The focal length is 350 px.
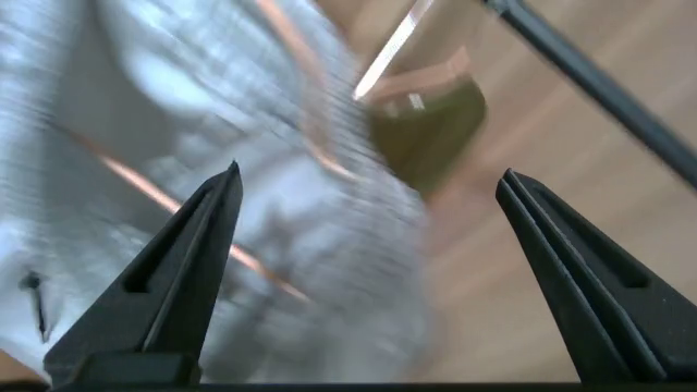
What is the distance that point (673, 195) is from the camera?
55.2 cm

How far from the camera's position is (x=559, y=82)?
554mm

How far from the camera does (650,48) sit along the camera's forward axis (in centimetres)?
47.4

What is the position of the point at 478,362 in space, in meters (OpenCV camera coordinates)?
(0.354, 0.448, 0.948)

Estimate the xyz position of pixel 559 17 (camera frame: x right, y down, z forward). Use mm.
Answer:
(303, -255, 502)

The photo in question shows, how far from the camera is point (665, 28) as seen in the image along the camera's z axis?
17.95 inches

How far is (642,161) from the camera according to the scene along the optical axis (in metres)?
0.55

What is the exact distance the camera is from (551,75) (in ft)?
1.82

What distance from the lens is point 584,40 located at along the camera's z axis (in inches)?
19.70

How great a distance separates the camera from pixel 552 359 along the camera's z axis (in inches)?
32.27

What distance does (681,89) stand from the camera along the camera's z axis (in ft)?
1.58
